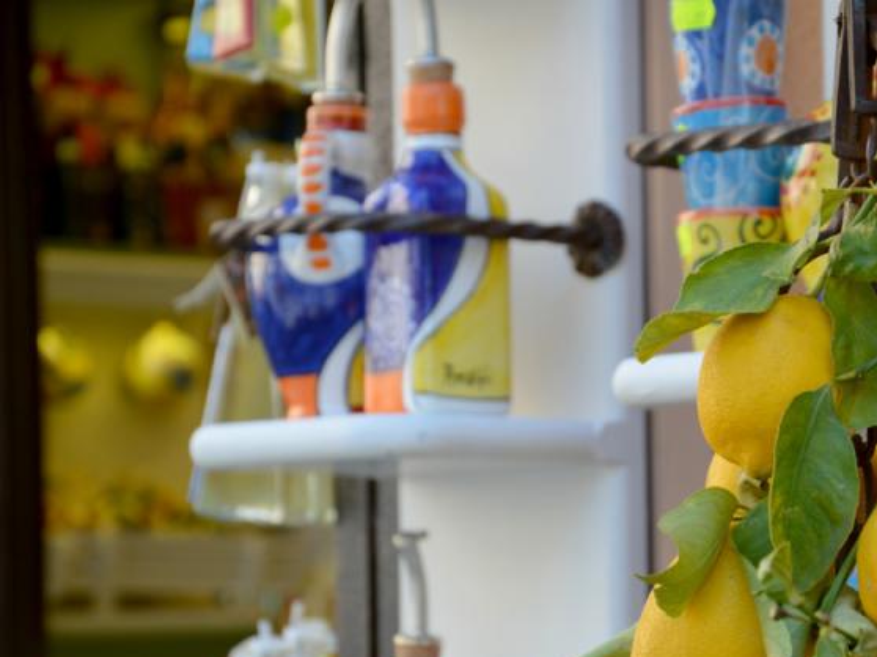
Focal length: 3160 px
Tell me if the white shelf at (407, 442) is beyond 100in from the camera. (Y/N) N
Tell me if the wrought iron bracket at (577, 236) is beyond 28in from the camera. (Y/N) Y
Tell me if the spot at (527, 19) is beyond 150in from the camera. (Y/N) N
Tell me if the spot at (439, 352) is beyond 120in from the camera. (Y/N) N
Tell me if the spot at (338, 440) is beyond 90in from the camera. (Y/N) N
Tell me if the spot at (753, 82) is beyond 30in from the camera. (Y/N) Y
